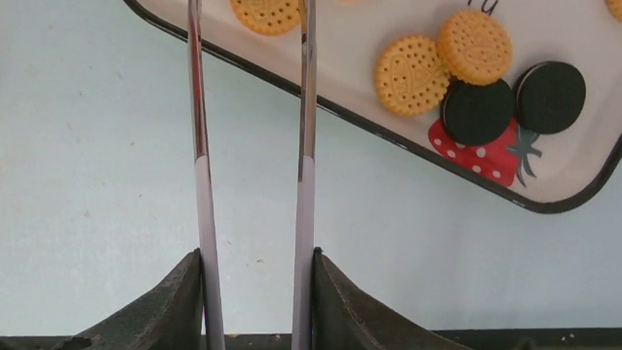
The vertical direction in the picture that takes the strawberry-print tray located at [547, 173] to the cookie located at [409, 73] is up.
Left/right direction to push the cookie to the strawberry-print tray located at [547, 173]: right.
